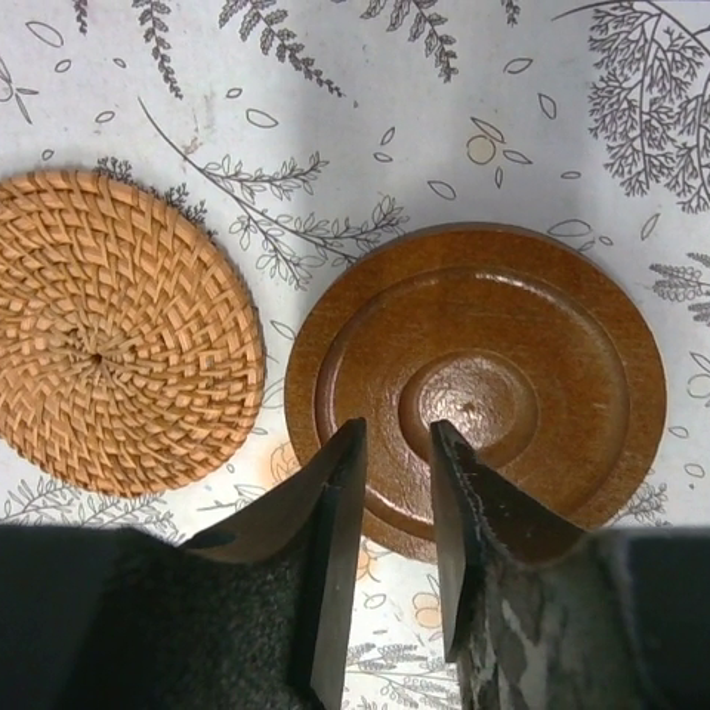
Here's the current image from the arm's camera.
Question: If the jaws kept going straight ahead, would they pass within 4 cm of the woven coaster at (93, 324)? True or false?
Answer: false

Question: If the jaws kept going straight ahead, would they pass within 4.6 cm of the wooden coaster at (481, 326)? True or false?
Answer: true

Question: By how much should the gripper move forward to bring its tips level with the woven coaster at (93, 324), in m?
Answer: 0.038 m

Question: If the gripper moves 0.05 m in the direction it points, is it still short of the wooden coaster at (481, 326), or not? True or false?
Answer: false

